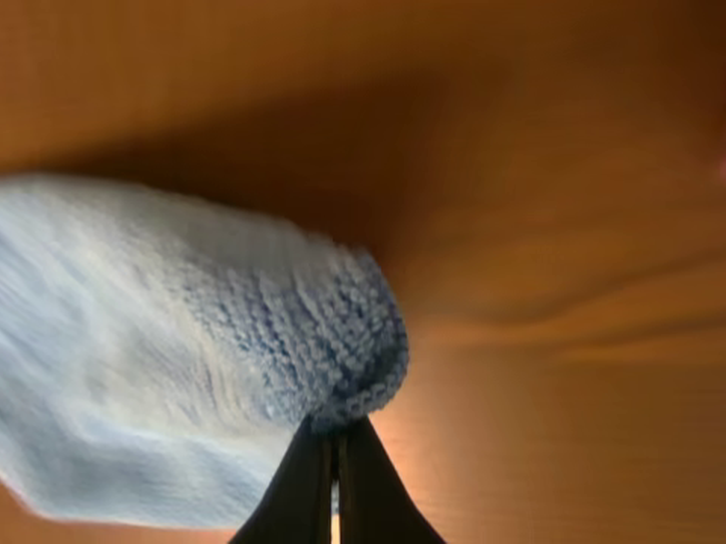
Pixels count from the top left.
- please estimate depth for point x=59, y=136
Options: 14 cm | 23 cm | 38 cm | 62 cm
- 23 cm
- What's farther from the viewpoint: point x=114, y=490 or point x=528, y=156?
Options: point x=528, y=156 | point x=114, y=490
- point x=114, y=490
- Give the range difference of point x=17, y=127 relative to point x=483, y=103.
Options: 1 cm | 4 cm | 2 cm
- 4 cm
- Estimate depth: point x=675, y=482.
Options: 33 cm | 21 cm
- 21 cm
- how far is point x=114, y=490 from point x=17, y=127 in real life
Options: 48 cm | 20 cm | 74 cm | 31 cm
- 20 cm
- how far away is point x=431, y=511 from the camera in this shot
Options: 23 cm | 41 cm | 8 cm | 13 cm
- 23 cm
